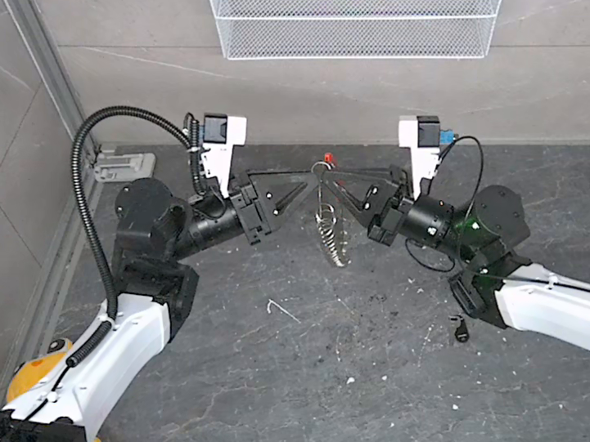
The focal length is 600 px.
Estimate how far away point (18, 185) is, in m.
1.024
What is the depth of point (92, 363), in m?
0.509
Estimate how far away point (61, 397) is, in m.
0.468
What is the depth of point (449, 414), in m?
0.881
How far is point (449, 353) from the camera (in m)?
0.945
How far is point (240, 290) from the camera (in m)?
1.017
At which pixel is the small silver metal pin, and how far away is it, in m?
(271, 301), 1.002 m
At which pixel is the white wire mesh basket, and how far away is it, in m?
(260, 11), 0.963 m
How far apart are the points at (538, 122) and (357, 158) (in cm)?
38.9
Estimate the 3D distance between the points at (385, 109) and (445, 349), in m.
0.494
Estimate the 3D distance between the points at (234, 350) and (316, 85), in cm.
52.3
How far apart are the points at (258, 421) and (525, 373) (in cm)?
41.3
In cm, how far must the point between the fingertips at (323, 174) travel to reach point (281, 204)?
6.5
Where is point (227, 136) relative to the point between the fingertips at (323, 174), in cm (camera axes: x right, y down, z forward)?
-10.4, -4.0, -4.2
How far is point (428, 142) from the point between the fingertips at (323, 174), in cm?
12.7
